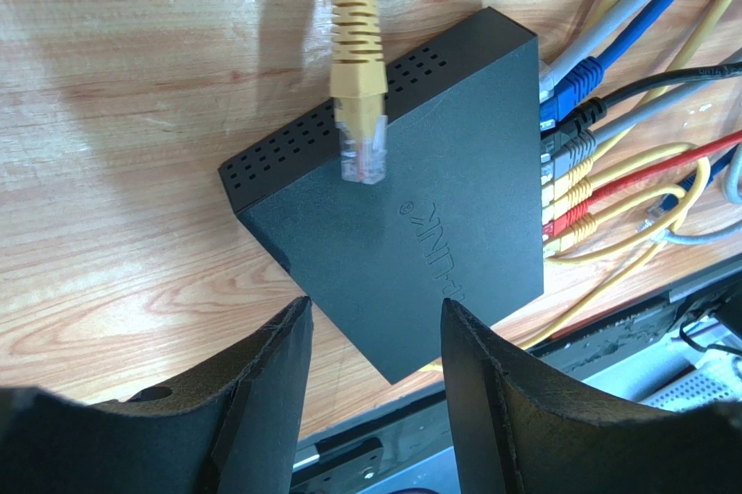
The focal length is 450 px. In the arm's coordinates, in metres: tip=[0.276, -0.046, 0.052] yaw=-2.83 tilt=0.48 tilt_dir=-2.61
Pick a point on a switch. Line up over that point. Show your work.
Switch: at (417, 208)
Spot straight below the gripper: (352, 273)
Gap right in the image ≈ 0.025 m
Gap up in the image ≈ 0.021 m
Image right, in the arm's axes = (cos(yaw), sin(yaw)) = (cos(-2.83), sin(-2.83)) = (-0.952, -0.307)
Image up, in the arm's axes = (-sin(yaw), cos(yaw)) = (0.307, -0.952)
Move = gap right × image right + gap up × image up = 0.025 × (-0.952, -0.307) + 0.021 × (0.307, -0.952) = (-0.017, -0.028) m
Goal = tip + move = (0.276, -0.046) + (-0.017, -0.028) = (0.259, -0.074) m
Distance to move = √((-0.017)² + (-0.028)²) = 0.033 m
Lined up before the move (within 0.02 m)? 0.033 ≥ 0.02, so no
